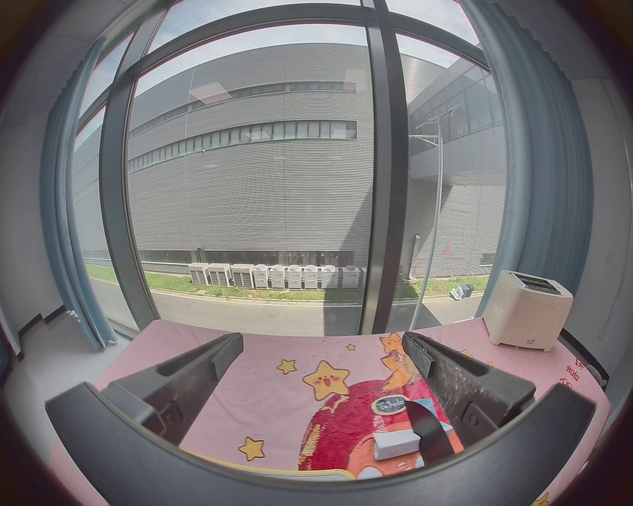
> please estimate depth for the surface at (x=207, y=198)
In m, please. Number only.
0.748
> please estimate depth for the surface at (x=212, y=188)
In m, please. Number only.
0.729
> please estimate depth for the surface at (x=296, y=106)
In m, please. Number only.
0.591
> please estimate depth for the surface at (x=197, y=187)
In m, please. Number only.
0.733
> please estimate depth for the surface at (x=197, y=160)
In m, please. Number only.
0.686
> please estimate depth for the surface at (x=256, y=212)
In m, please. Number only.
0.760
